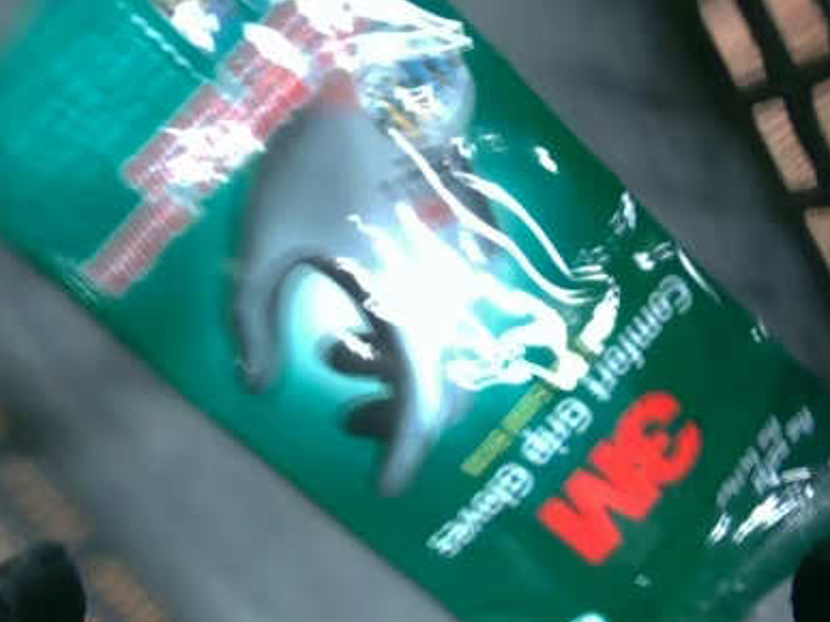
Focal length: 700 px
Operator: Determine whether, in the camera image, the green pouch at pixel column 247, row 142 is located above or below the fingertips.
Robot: above
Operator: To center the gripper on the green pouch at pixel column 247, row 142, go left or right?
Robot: left
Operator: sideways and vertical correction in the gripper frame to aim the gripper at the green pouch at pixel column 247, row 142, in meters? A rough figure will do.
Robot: 0.06 left, 0.03 up
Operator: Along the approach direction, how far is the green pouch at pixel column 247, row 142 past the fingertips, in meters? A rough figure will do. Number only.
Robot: 0.15
